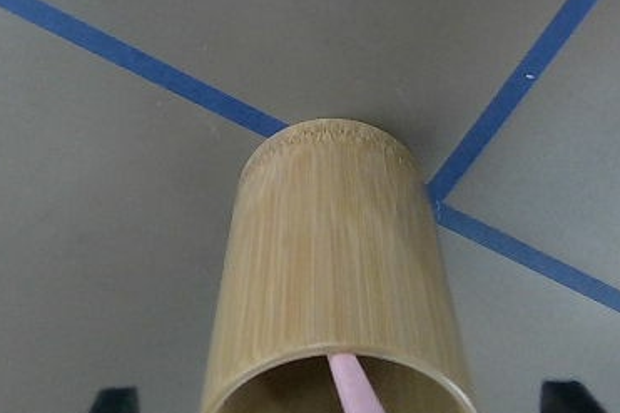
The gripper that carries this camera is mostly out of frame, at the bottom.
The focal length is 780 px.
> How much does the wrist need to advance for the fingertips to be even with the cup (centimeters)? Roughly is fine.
7
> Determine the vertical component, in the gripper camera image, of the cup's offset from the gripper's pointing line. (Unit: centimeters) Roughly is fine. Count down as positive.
-1
